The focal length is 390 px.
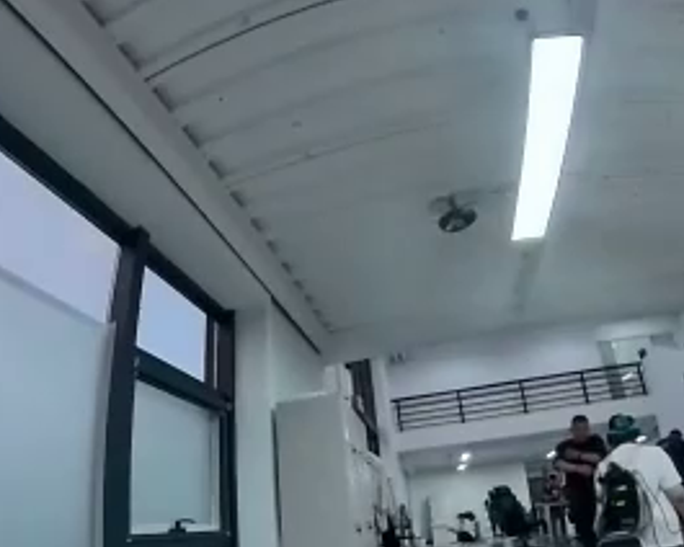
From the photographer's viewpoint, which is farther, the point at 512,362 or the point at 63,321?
the point at 512,362

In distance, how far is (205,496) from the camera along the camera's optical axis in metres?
1.85

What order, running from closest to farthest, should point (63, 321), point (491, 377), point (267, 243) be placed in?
point (63, 321) → point (267, 243) → point (491, 377)

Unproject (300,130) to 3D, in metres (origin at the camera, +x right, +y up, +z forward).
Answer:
(-0.197, 0.723, 2.039)

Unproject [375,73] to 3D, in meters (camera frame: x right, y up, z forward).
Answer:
(0.154, 0.917, 1.837)

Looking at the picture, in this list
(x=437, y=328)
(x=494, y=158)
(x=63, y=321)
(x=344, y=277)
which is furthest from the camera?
(x=437, y=328)

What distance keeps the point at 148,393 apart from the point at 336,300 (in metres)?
1.88

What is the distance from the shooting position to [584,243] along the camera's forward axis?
2924mm

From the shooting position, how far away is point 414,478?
515.0cm

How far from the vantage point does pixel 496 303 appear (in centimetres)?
353.2

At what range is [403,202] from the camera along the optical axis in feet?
8.23

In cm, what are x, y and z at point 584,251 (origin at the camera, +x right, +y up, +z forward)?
(191.5, 27.9, 299.5)

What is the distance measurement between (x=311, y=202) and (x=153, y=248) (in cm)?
94.6

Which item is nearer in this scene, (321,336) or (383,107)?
(383,107)

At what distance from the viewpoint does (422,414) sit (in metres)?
5.28

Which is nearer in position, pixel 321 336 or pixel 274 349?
pixel 274 349

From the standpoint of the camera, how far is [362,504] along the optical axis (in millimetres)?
2038

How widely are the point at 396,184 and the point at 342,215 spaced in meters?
0.39

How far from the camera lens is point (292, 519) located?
1799 mm

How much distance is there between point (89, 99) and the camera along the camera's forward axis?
4.774 ft

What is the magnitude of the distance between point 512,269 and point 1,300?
326.8cm

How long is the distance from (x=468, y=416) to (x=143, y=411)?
4661mm

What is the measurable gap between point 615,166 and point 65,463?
10.772 feet
